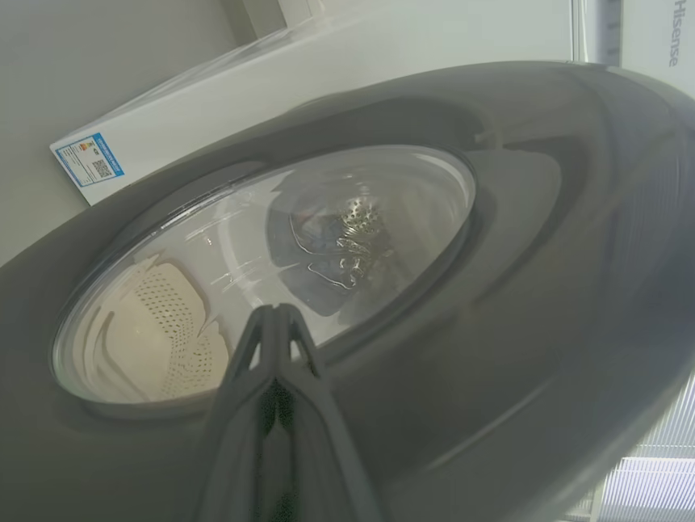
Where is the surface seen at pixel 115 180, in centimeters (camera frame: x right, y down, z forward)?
(-36.3, -12.6, 56.6)

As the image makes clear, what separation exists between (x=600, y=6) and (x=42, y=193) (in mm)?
742

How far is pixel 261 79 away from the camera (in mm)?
434

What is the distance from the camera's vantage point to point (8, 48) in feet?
1.696

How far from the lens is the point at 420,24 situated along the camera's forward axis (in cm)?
37.4

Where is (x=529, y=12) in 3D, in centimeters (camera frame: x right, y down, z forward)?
(16.0, -22.0, 35.7)

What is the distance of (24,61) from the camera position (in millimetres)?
541

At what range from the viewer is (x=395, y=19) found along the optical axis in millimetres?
374

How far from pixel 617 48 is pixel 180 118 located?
18.60 inches

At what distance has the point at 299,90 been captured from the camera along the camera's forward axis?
17.04 inches

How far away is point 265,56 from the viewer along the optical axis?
1.375ft

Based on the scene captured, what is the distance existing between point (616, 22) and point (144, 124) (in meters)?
0.531

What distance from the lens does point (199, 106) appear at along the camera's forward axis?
466 millimetres

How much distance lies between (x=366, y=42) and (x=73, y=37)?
60.0cm

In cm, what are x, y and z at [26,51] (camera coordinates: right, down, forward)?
(-52.3, -34.5, 54.5)

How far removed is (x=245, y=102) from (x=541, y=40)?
308 millimetres

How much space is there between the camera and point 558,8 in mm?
354
